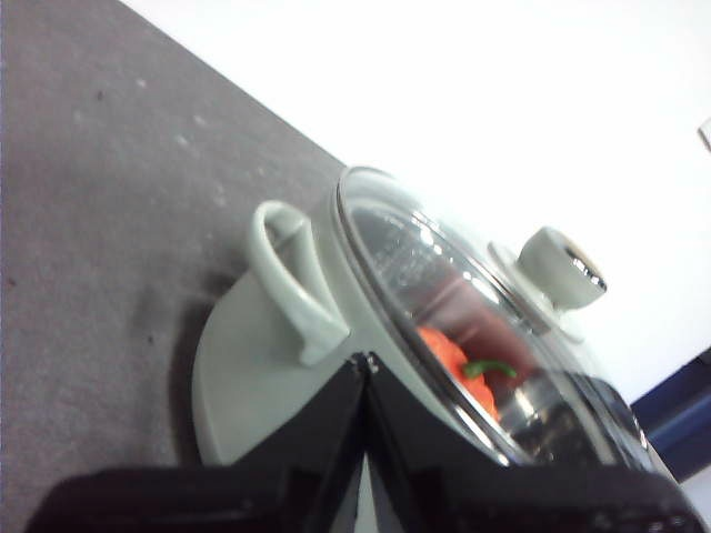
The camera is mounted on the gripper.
### What is the depth value of the knob?
26 centimetres

### I need to center on the knob. Shift left or right?
Right

